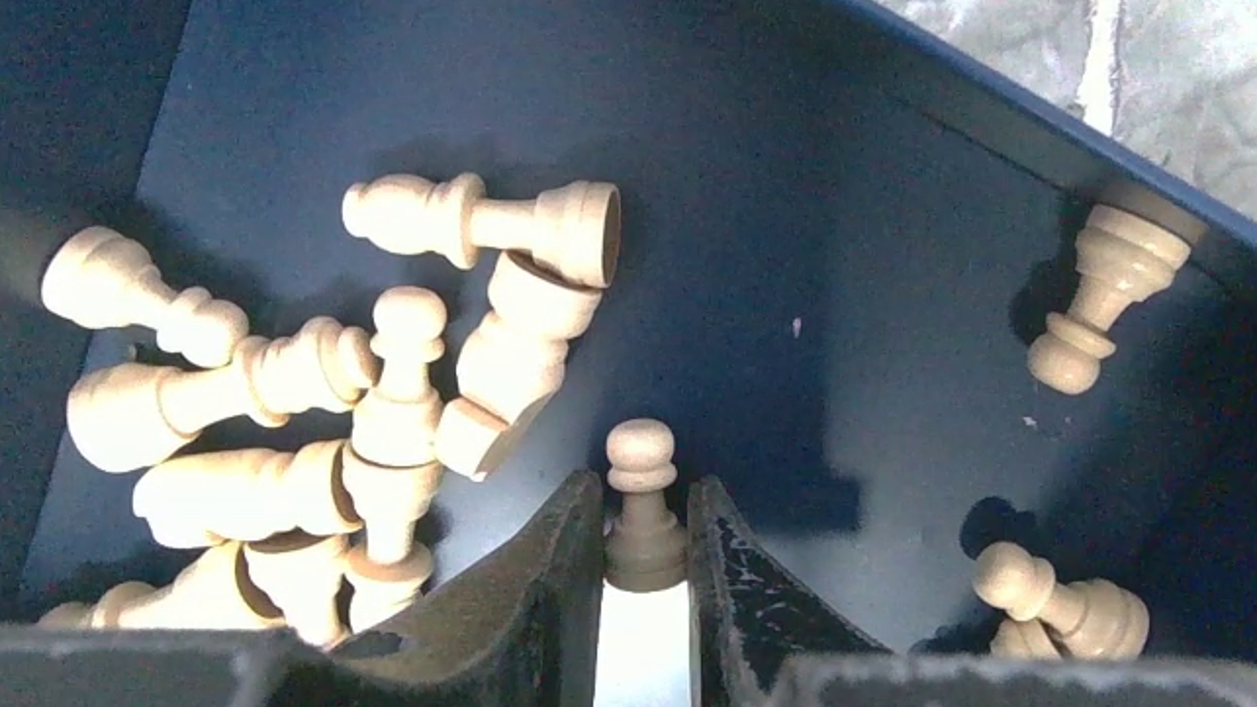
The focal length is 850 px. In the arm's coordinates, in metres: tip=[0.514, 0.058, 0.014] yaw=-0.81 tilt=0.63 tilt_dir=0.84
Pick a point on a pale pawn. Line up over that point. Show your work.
Pale pawn: at (108, 290)
Where the gripper would land: (650, 484)
Error right in the image ≈ -0.085 m
Error up in the image ≈ 0.034 m
Image right, in the arm's axes = (cos(yaw), sin(yaw)) = (cos(-0.81), sin(-0.81)) = (0.689, -0.724)
Image up, in the arm's axes = (-sin(yaw), cos(yaw)) = (0.724, 0.689)
Move = error right × image right + error up × image up = -0.085 × (0.689, -0.724) + 0.034 × (0.724, 0.689) = (-0.034, 0.085) m
New position = tip + move = (0.514, 0.058) + (-0.034, 0.085) = (0.480, 0.143) m
Length of the move = √((-0.034)² + 0.085²) = 0.092 m
Lined up already (within 0.02 m)? 0.092 ≥ 0.02, so no
